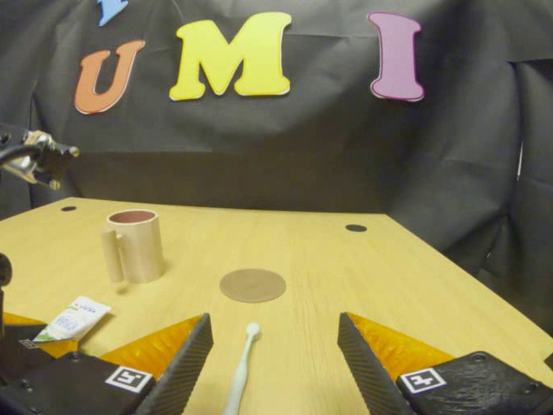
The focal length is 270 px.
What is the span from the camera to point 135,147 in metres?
0.682

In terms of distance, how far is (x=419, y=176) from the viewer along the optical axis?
2.081 feet

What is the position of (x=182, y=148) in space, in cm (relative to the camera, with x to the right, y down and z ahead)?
(-26.1, -18.5, 67.2)

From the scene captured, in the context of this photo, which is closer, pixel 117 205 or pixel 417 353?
pixel 417 353

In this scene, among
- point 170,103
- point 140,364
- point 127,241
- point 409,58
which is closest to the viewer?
point 140,364

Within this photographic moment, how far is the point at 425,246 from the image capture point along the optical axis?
0.457 meters

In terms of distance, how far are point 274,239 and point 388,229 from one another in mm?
275

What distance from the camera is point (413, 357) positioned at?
8.5 cm

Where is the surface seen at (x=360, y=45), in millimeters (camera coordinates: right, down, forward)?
(223, -489, 539)

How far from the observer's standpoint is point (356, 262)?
1.308 ft

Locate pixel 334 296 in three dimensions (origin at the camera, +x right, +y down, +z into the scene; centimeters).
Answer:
(7.2, 12.5, 30.2)

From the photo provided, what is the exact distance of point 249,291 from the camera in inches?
12.23

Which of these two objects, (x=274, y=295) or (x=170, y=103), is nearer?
(x=274, y=295)

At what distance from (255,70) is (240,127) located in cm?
19.2

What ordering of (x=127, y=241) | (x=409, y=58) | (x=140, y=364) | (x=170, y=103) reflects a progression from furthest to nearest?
(x=170, y=103)
(x=409, y=58)
(x=127, y=241)
(x=140, y=364)

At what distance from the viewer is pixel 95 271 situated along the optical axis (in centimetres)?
30.9

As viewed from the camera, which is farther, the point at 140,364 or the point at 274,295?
the point at 274,295

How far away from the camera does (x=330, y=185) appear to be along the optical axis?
687 mm

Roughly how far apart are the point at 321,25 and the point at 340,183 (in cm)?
52.9

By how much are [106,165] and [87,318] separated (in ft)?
2.255

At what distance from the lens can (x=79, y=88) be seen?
27.92 inches

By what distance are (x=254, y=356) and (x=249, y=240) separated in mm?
302

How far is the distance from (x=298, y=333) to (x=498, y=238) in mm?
758
